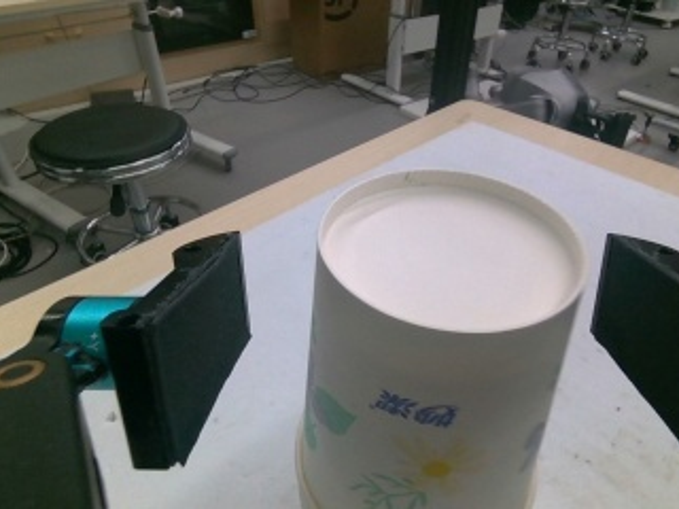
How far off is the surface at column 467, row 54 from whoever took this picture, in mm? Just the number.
1313

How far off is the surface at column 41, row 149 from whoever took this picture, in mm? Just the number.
977

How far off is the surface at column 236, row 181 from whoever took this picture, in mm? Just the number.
1718

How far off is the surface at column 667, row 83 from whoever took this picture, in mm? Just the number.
2632

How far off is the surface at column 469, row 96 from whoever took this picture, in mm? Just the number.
2155

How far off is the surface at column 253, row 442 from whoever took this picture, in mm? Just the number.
259

